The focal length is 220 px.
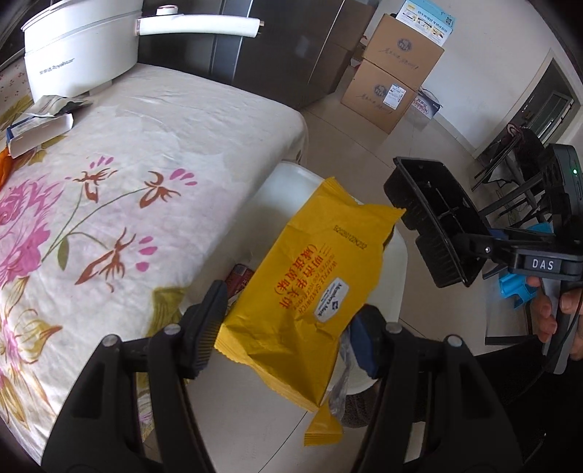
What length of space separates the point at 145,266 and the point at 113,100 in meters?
0.253

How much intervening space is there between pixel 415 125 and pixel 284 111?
164.9 centimetres

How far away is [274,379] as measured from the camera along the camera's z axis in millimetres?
85

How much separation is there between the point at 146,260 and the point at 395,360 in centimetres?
14.2

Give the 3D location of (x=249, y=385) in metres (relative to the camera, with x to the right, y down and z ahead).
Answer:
(-0.062, 0.297, 0.349)

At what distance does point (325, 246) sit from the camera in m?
0.105

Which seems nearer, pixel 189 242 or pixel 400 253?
pixel 189 242

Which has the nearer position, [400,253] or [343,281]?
[343,281]

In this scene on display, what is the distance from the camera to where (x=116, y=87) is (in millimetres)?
216

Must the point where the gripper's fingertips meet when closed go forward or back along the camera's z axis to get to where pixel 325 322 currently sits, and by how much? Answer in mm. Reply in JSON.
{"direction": "back", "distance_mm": 40}

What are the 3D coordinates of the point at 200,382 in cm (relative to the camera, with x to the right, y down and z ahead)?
(-15.1, 28.5, 32.4)

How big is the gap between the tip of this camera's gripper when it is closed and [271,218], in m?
0.237

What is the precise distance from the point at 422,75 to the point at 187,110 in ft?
3.642

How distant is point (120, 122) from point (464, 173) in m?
2.032

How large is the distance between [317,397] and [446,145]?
213.2 cm

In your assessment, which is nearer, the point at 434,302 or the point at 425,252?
the point at 425,252

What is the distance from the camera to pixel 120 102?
199 millimetres

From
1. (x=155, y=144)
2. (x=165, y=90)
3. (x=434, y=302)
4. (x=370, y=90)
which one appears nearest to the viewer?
(x=155, y=144)

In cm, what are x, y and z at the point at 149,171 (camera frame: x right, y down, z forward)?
(-11.0, -4.8, 15.9)

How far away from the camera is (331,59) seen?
0.680 m

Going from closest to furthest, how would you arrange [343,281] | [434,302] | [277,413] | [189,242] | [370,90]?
1. [343,281]
2. [189,242]
3. [277,413]
4. [434,302]
5. [370,90]

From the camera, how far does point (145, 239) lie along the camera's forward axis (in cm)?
13.0

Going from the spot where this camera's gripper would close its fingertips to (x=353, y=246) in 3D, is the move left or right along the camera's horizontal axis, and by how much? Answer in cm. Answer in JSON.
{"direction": "right", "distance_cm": 3.4}

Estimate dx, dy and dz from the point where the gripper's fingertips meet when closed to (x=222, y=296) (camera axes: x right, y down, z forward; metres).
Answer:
(-0.028, -0.002, -0.027)

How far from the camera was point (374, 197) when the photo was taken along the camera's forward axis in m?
0.714

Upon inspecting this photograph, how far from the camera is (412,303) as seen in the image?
1.795 ft

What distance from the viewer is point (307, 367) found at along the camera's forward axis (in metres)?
0.084
